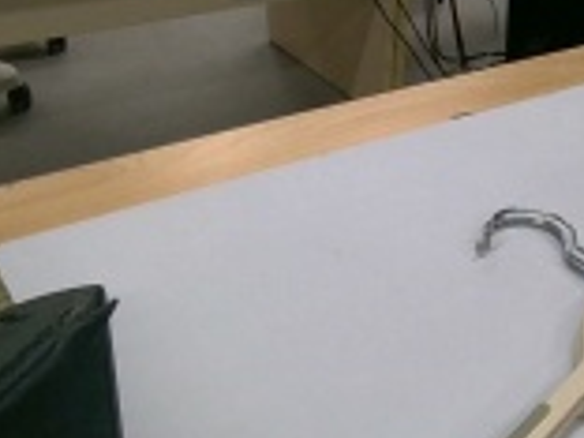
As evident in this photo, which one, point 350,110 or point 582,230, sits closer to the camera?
point 582,230

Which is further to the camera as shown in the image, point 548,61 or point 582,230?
point 548,61

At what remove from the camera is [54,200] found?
0.52 meters

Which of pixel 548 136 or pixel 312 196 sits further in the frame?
pixel 548 136

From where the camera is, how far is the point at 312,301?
16.01 inches

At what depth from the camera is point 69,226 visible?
467mm

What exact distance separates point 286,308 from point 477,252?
113 millimetres

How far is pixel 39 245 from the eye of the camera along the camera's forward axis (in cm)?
45.1

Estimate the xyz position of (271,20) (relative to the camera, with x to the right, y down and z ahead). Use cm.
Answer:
(-4.5, -54.3, 230.0)

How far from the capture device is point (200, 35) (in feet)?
7.77

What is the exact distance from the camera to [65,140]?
1.85m

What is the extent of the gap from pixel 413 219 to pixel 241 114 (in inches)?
59.84

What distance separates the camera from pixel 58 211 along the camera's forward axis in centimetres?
51.2

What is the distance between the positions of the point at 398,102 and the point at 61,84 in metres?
1.60

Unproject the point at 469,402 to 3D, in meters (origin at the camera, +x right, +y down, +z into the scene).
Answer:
(0.078, 0.080, 0.343)

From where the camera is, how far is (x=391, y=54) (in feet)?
6.02

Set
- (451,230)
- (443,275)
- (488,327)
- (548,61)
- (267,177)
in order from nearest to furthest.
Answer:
(488,327)
(443,275)
(451,230)
(267,177)
(548,61)

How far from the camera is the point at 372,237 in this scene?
1.483ft

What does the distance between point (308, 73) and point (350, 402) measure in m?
1.87

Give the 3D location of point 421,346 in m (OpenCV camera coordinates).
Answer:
(0.061, 0.060, 0.375)

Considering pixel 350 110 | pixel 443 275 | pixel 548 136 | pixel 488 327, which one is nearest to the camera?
pixel 488 327

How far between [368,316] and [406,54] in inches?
60.90

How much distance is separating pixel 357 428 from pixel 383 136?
0.30 m
